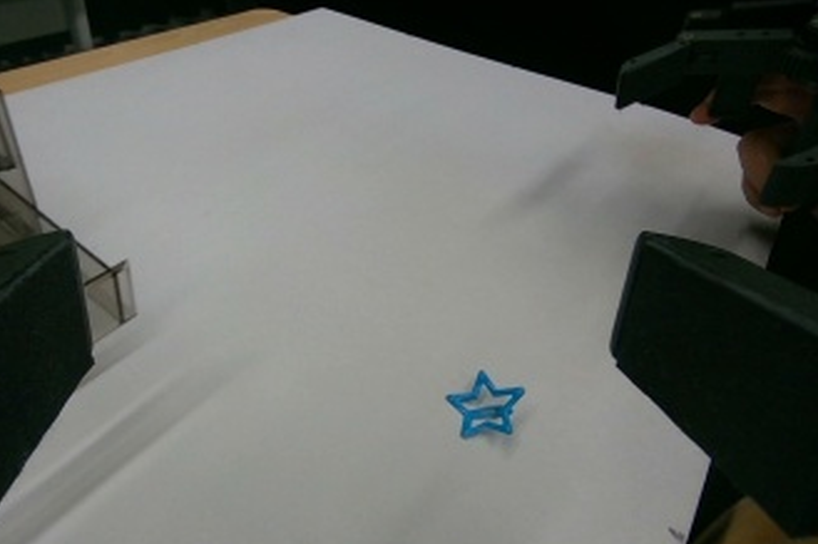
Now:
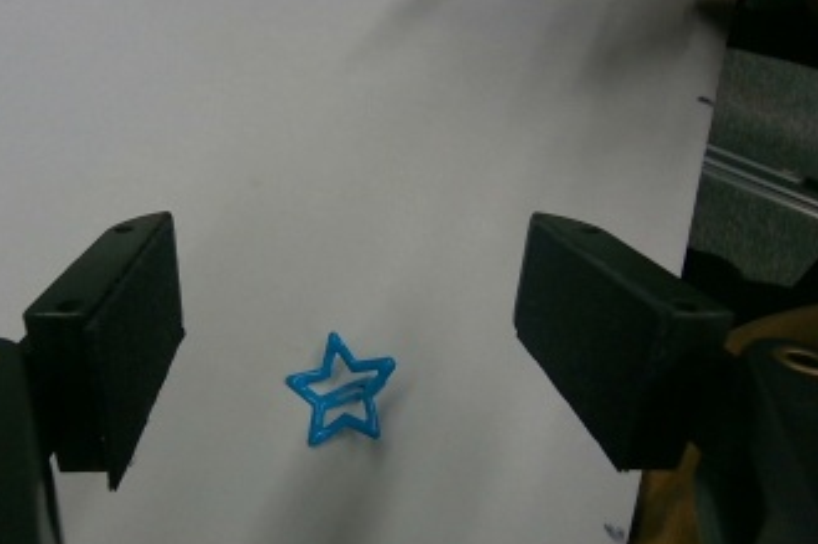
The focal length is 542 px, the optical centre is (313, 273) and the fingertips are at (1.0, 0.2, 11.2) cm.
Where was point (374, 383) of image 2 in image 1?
[508, 403]
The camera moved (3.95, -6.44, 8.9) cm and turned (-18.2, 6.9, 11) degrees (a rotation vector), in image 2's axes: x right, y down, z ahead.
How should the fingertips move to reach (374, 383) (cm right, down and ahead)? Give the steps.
Same point in image 1: (508, 403)
Lens distortion: small
Corrected for the turn = (508, 403) rotated by (18.2, -6.9, -11) degrees = (439, 196)
Shift in y = 196 − 383 = -187 px
Pixels from centre = 196 − 273 = -77 px
Depth = (focal length × move down − pixels from centre × move ahead) / shift = (542 × (-6.44) − (-77) × 8.9) / (-187) = (-3490.48 − (-685.3)) / (-187) = -2805.18 / (-187) = 15.0 cm
Right of the camera = (x − centre x) × depth / focal length = (374 − 313) × 15.0 / 542 = 1.7 cm
Down from the camera = (y − centre y) × depth / focal length = (383 − 273) × 15.0 / 542 = 3.0 cm
Offset = (right, down, depth) − fingertips = (1.7, 3.0, 15.0) − (1.0, 0.2, 11.2) = (0.7, 2.8, 3.8) cm
If I closed now, would that point be between the fingertips? no
